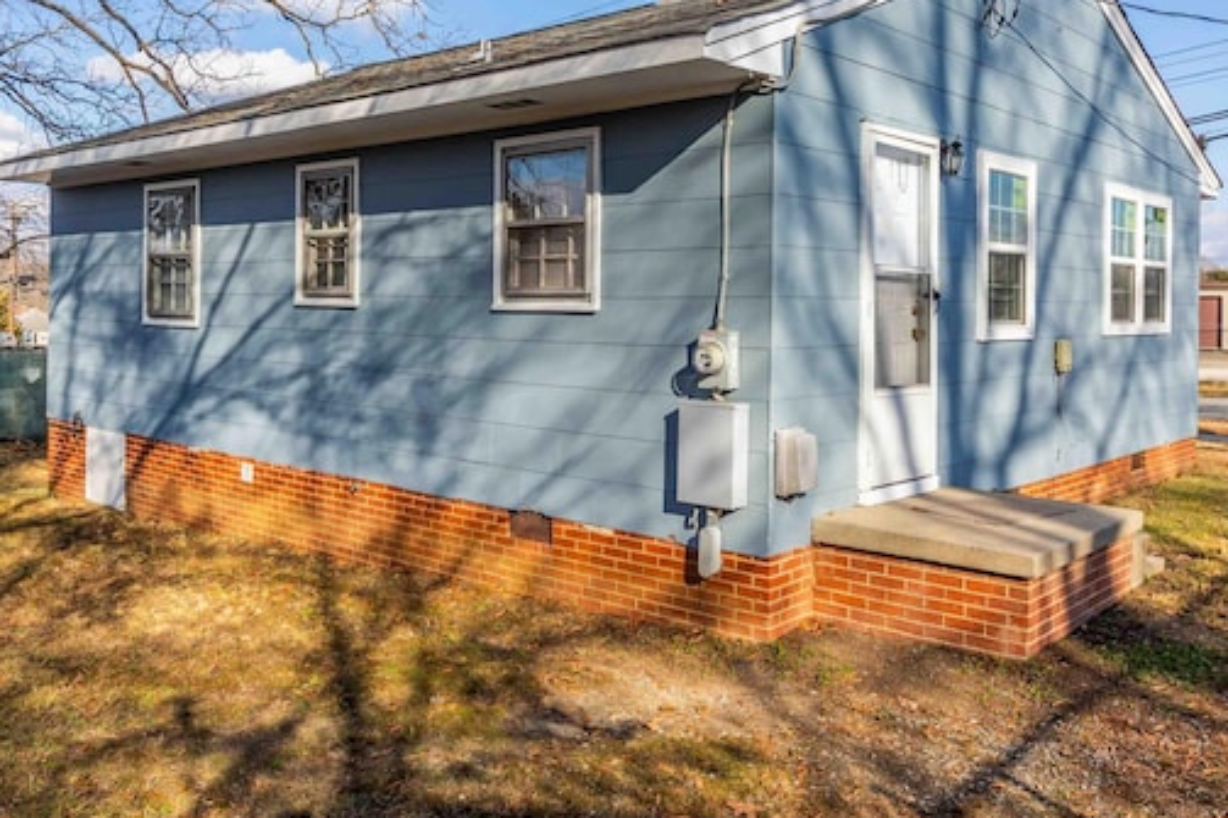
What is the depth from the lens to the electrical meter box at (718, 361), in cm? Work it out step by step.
Opposite edges: (716, 327), (716, 394)
Real size across the line of sight ≈ 35.6 cm
Size in pixels = 394 − 327 = 67 px
Focal length ≈ 1030 px
Distance = focal length × real size ÷ size in pixels = 1030 × 35.6 ÷ 67 = 547.3 cm
